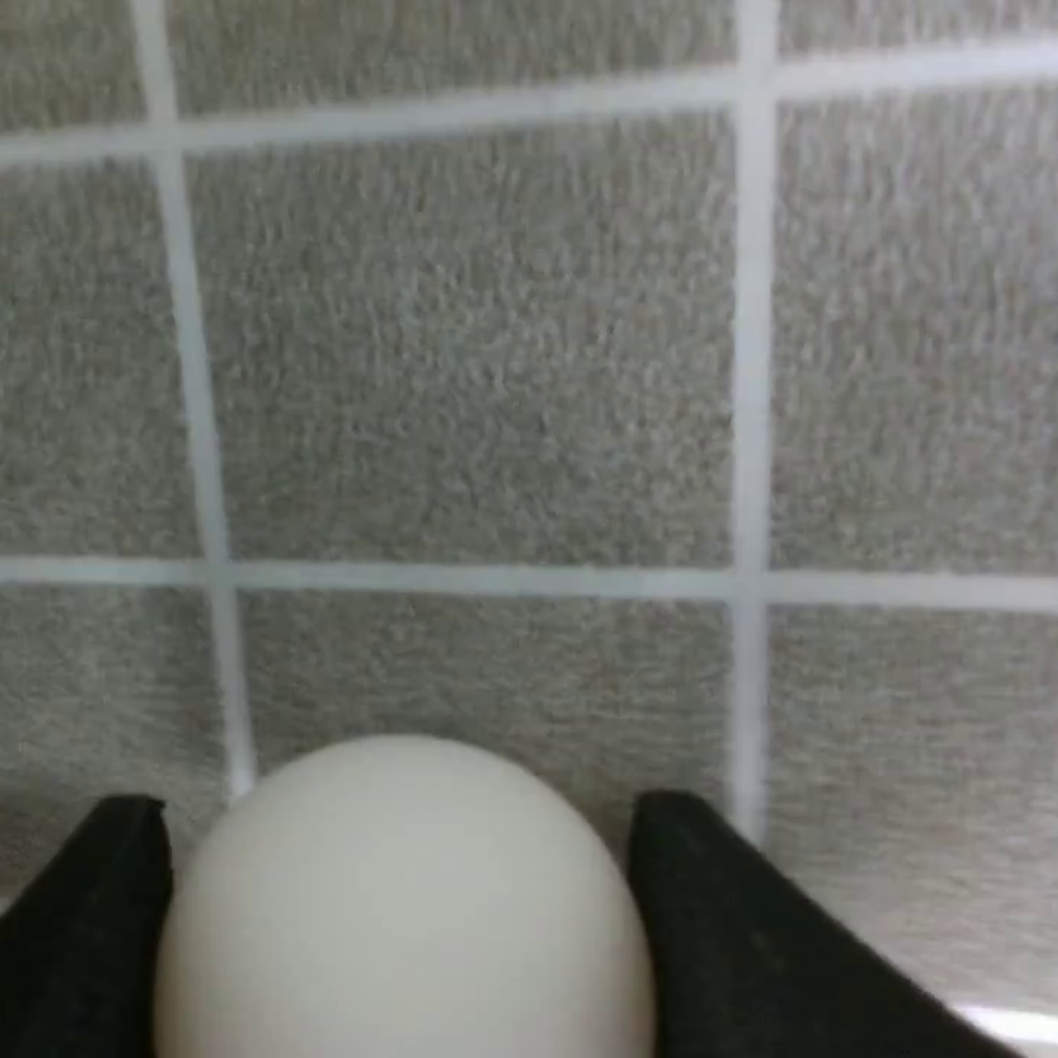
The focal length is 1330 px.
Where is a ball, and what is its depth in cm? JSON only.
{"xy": [404, 923], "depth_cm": 9.1}
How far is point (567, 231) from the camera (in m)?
0.106
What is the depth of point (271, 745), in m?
0.130
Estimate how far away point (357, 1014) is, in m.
0.088
